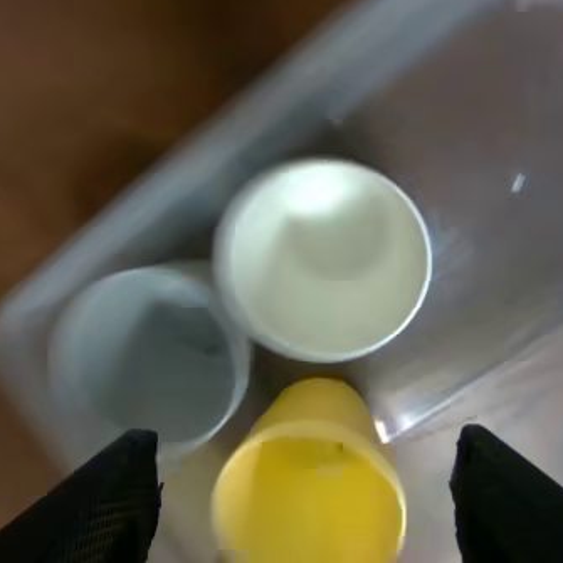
Up or down in the image: which way must the white bowl at pixel (320, 237) move to reach the yellow cup at pixel (310, 494)?
down

Quick check: is the white bowl at pixel (320, 237) less than 3 centimetres wide? Yes or no?
No.

